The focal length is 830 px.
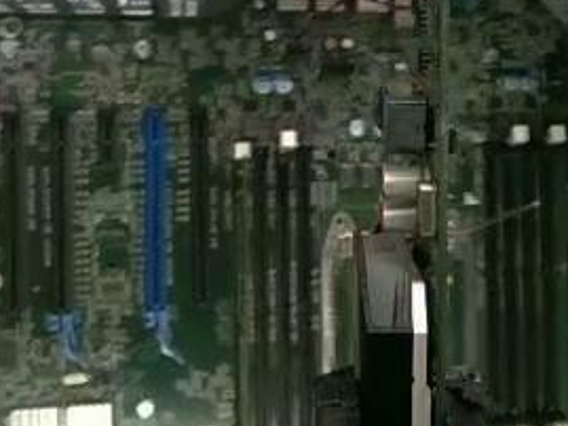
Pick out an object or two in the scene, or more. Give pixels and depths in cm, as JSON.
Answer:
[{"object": "motherboard", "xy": [216, 243], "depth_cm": 39.3}]

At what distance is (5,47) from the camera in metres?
0.380

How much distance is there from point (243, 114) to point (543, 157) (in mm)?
152

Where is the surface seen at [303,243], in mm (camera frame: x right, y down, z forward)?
(10, 14, 399)

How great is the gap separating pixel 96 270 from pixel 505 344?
20.1 cm

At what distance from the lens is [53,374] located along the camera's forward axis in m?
0.387

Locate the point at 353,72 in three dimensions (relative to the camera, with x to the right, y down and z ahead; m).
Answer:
(0.034, -0.068, 0.398)

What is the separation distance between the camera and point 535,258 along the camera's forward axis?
41.4 centimetres

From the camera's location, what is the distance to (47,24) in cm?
38.2

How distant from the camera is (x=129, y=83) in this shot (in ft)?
1.271

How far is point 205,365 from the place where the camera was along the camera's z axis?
0.396 meters

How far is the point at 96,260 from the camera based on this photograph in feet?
1.273

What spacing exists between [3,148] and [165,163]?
0.233ft

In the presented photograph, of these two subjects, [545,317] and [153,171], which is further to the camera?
[545,317]

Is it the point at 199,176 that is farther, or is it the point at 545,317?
the point at 545,317

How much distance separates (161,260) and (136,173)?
0.041 m

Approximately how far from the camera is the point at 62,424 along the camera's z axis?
1.266ft
